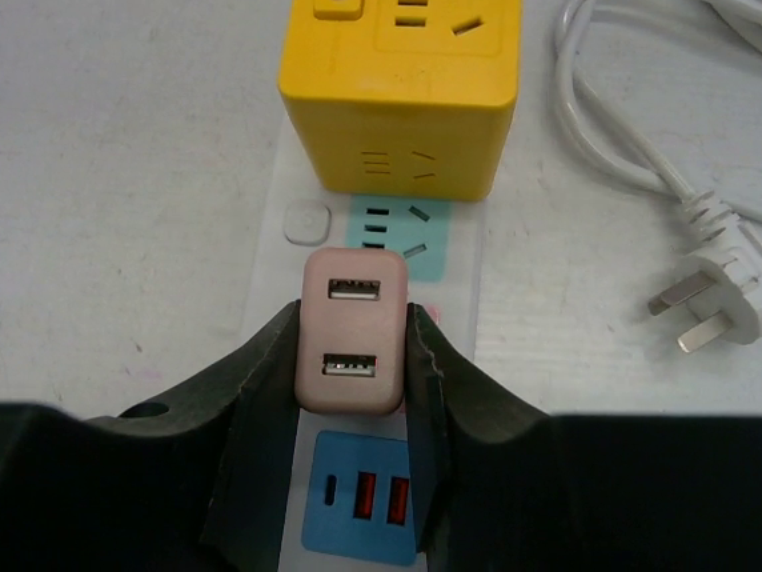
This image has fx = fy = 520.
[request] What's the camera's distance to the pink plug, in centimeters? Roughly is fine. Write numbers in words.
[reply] twelve centimetres
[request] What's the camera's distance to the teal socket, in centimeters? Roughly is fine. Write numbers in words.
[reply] seventeen centimetres
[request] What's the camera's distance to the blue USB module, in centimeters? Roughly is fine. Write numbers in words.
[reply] fifteen centimetres
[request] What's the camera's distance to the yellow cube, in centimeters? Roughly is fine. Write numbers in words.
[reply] twelve centimetres
